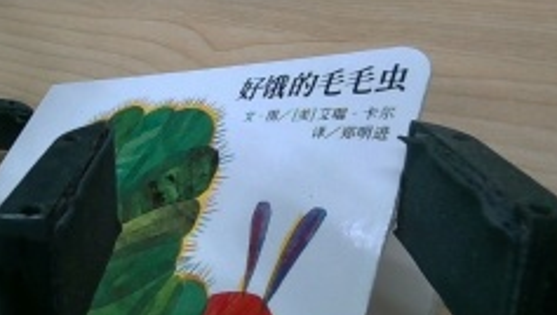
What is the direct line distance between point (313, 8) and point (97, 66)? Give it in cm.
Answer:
11.2 cm
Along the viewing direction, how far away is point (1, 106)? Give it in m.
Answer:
0.225 m from the camera.
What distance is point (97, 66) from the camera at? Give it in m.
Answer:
Somewhere near 0.247 m.
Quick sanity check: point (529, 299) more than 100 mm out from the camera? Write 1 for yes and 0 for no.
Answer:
0
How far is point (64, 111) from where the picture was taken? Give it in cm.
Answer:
About 22.1 cm.
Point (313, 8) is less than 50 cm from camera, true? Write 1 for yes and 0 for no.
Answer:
1
